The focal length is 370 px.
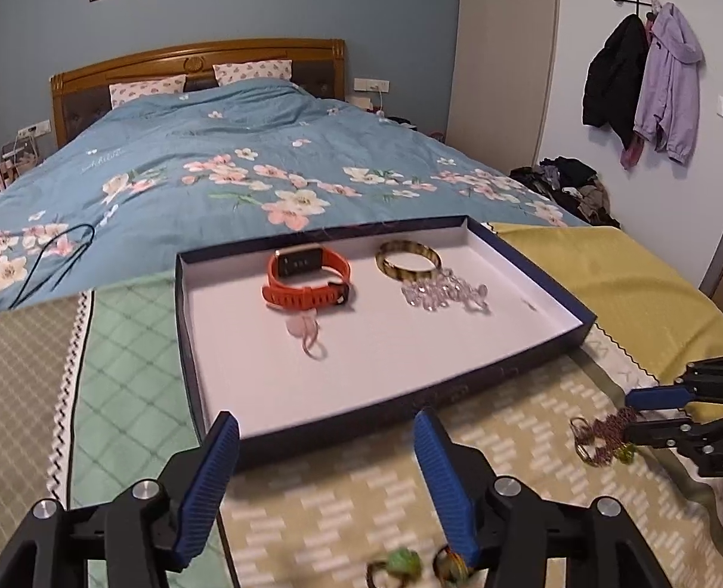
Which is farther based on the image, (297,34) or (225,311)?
(297,34)

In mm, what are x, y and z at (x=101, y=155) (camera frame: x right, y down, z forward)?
(-789, -454, 871)

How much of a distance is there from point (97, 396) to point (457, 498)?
0.218 metres

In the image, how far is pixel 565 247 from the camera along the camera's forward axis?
430mm

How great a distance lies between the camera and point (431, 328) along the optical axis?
27.1cm

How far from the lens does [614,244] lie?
48.0 centimetres

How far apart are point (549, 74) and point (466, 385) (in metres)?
2.157

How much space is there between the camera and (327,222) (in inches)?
21.71

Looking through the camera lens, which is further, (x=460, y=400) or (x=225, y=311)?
(x=225, y=311)

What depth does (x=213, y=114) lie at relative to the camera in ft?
4.712

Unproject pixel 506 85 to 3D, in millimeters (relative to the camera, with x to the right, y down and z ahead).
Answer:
(934, -1311, 1912)

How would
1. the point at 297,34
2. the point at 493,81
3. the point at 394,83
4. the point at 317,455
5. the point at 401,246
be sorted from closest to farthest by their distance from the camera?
the point at 317,455 < the point at 401,246 < the point at 297,34 < the point at 493,81 < the point at 394,83

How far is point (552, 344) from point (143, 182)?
2.415 feet

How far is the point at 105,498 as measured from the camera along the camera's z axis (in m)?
0.130

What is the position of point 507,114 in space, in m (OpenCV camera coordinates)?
(0.938, -1.130, 1.989)

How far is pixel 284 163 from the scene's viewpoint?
0.853m

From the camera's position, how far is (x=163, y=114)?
4.621 ft

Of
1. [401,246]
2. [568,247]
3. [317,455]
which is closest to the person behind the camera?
[317,455]

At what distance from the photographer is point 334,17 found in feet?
6.020

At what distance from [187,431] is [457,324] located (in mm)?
205

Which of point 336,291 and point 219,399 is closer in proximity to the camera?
point 219,399

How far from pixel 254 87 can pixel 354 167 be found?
1.140m

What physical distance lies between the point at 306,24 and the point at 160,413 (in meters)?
2.392
